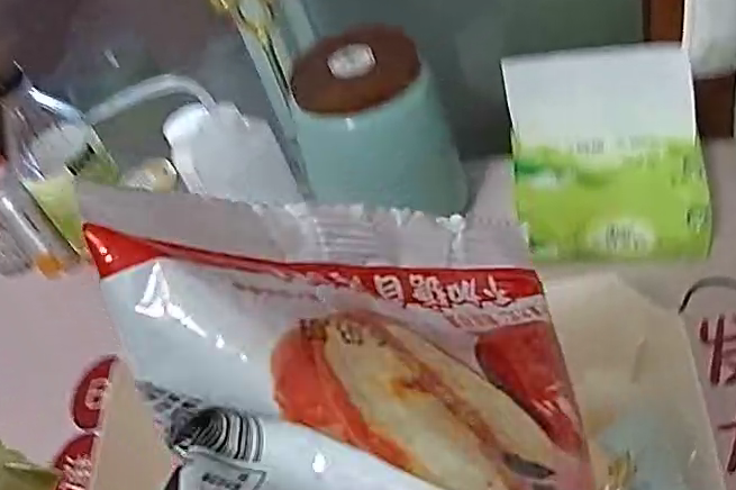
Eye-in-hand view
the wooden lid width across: 3.3 in
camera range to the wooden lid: 16.3 in
